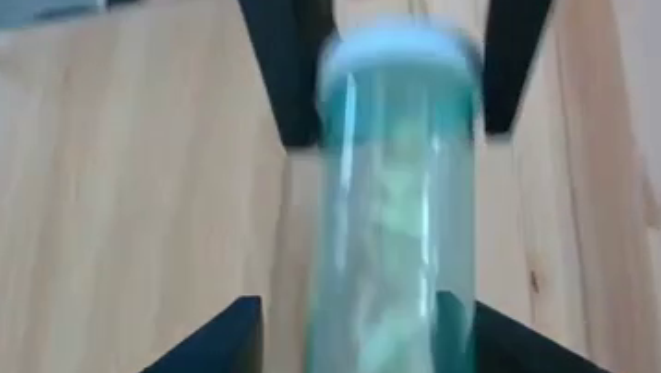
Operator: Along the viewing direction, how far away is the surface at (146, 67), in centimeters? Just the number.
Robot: 27.3
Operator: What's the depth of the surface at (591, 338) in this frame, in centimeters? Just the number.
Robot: 31.1
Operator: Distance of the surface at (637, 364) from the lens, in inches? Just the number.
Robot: 11.9
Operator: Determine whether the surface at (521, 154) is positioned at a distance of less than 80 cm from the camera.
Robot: yes
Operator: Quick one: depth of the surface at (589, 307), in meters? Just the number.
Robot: 0.318
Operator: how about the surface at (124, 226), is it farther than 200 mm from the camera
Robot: yes
